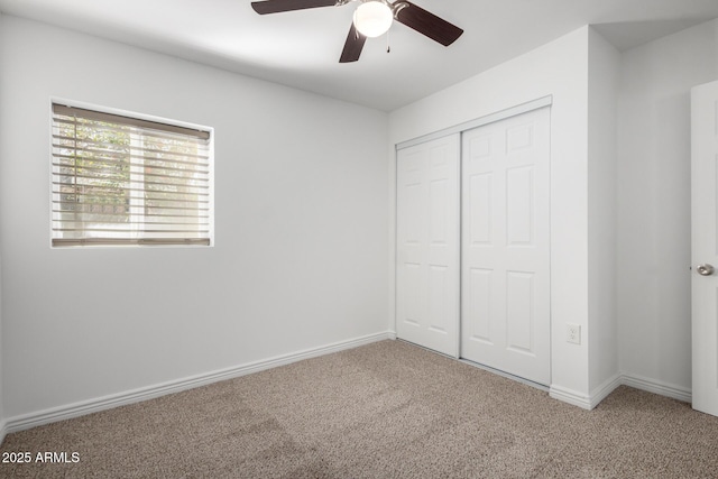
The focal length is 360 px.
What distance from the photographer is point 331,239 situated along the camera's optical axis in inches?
130

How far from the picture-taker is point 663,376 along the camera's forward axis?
2389 millimetres

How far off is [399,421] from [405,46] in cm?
237

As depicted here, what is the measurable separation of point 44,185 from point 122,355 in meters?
1.13

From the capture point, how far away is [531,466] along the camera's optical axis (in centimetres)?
167

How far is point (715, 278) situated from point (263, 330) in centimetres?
298

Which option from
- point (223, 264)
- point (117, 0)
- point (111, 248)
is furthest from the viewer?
point (223, 264)

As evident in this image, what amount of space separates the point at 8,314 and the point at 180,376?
3.37 feet

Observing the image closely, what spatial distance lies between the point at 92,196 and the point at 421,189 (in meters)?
2.55

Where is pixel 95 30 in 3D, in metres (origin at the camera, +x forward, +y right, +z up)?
(2.18, -1.60, 1.27)

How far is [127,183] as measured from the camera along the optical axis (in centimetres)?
242

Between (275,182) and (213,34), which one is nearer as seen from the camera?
(213,34)

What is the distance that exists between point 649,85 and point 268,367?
3.43 metres

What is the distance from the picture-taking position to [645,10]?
6.74ft

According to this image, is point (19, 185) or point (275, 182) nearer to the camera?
point (19, 185)

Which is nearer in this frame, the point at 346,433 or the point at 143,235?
the point at 346,433

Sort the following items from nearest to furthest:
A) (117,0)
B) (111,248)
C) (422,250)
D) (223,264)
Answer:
(117,0) → (111,248) → (223,264) → (422,250)

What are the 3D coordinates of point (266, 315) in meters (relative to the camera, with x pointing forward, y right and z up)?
(2.93, -0.75, -0.62)

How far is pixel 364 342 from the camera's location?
11.5 ft

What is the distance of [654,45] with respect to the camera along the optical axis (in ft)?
7.86

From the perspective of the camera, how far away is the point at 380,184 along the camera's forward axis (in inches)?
145

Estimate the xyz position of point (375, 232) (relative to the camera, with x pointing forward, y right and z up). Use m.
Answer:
(3.62, 0.16, 0.07)

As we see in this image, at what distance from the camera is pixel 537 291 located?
8.38ft
